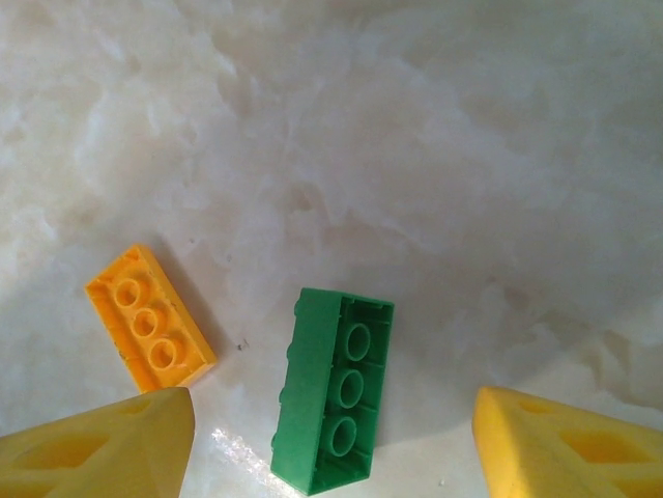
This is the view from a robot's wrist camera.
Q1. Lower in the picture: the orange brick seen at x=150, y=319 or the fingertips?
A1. the fingertips

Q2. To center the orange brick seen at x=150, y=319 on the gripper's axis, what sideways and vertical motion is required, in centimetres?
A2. left: 8.0 cm, down: 3.1 cm

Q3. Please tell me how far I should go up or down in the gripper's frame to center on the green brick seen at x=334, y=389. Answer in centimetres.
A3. down: 2.7 cm

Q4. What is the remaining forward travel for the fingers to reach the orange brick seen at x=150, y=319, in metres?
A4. 0.079 m

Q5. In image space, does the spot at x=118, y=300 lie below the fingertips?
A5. no

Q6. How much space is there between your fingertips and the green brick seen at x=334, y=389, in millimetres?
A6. 43 mm

